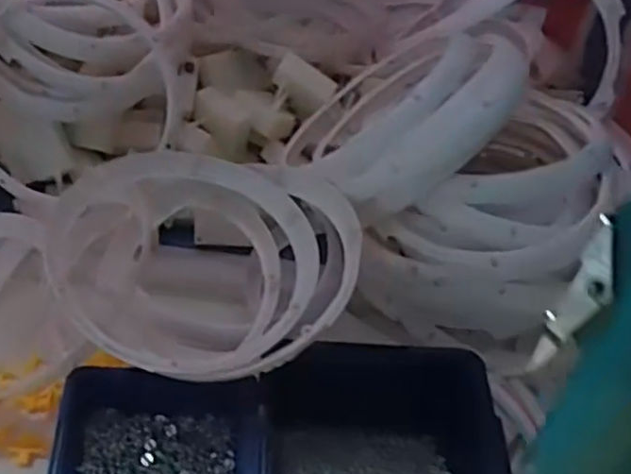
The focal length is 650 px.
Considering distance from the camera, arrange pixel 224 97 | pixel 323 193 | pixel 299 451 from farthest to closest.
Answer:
pixel 224 97 → pixel 323 193 → pixel 299 451

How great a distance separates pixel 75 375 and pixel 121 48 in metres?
0.291

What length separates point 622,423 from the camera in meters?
0.155

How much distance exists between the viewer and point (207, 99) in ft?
1.996

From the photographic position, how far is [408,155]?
0.469 metres

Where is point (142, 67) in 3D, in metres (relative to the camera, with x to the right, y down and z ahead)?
(-0.152, -0.149, 0.565)

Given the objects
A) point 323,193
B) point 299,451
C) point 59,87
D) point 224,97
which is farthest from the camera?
point 224,97

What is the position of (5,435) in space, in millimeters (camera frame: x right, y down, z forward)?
(-212, 136, 429)

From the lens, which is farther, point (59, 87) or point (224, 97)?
point (224, 97)

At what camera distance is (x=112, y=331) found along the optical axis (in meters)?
0.401

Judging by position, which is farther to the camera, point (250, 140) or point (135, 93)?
point (250, 140)

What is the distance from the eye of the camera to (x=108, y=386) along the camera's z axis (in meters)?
0.410

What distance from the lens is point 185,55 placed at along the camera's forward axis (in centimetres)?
60.4

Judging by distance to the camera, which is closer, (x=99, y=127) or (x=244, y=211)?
(x=244, y=211)

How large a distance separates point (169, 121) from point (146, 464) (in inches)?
11.19

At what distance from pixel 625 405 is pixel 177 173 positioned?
0.388m

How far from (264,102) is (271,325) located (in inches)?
10.35

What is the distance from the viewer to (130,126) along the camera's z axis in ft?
2.052

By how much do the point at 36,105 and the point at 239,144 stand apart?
0.604 ft

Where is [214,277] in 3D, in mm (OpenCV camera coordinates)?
(-89, 35, 569)

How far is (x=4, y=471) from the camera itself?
16.23 inches

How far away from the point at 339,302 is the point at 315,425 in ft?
0.321

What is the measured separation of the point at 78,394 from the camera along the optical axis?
398mm
